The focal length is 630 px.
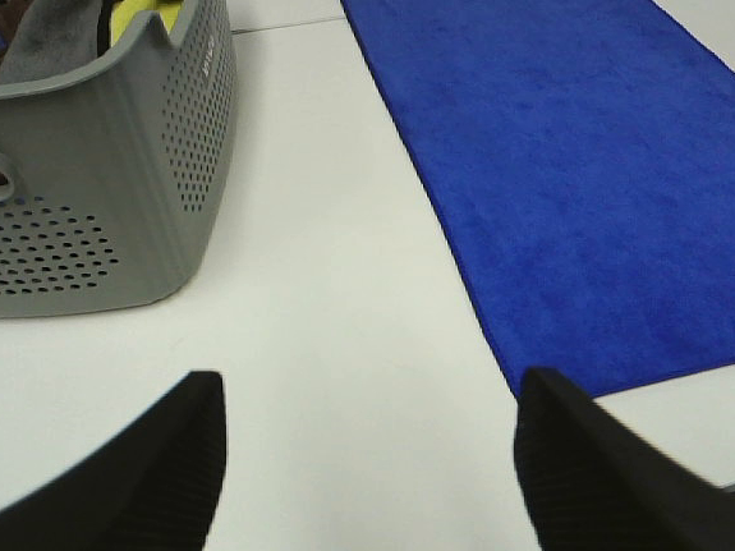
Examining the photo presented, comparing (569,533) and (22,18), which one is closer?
(569,533)

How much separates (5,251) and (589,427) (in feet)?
1.259

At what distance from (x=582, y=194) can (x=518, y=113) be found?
11.4 cm

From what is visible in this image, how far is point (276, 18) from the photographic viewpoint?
0.701 m

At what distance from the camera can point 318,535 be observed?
35.0cm

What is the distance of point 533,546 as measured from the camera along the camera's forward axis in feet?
1.130

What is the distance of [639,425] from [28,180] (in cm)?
37.7

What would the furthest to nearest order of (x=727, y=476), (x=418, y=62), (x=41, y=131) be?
(x=418, y=62) > (x=727, y=476) > (x=41, y=131)

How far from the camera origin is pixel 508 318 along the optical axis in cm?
43.6

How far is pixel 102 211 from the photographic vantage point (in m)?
0.369

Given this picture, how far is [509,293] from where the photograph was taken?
0.449 metres

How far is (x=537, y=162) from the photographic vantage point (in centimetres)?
53.4

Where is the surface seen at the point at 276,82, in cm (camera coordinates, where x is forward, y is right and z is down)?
(62.2, -9.0, -19.2)

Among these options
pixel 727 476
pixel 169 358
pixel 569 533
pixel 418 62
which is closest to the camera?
pixel 569 533

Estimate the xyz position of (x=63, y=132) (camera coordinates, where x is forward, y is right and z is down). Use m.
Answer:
(0.321, -0.155, -0.073)

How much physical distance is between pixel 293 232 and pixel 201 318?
0.328 ft

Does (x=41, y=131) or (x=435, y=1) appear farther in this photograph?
(x=435, y=1)

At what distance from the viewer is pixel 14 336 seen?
1.436 ft

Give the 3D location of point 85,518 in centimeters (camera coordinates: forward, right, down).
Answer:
(7.2, -3.1, 2.7)

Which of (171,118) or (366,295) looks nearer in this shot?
(171,118)

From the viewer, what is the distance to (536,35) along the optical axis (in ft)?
2.164

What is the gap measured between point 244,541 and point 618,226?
0.344m

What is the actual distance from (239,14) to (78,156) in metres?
0.439
